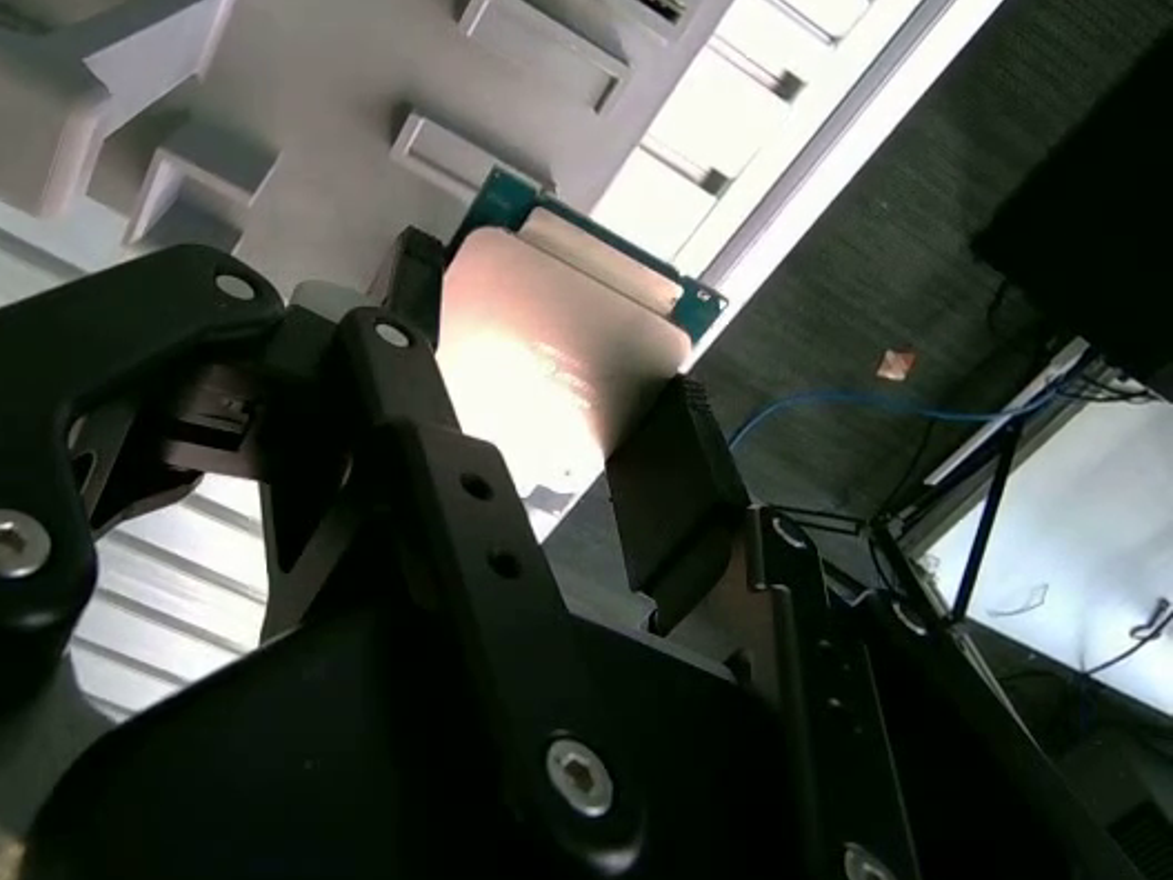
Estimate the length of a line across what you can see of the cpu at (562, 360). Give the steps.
True size: about 4.2 cm
Opposite edges: (440, 291), (645, 408)
Size in the image = sqrt((645 - 440)^2 + (408 - 291)^2) = 236 px
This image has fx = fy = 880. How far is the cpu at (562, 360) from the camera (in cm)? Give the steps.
Distance from the camera = focal length * true size / size in the image = 880 * 4.2 / 236 = 15.7 cm
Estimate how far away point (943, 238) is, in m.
1.196
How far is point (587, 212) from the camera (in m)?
0.320
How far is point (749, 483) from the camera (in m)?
1.428
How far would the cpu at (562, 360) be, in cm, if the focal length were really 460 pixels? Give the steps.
Distance from the camera = focal length * true size / size in the image = 460 * 4.2 / 236 = 8.2 cm
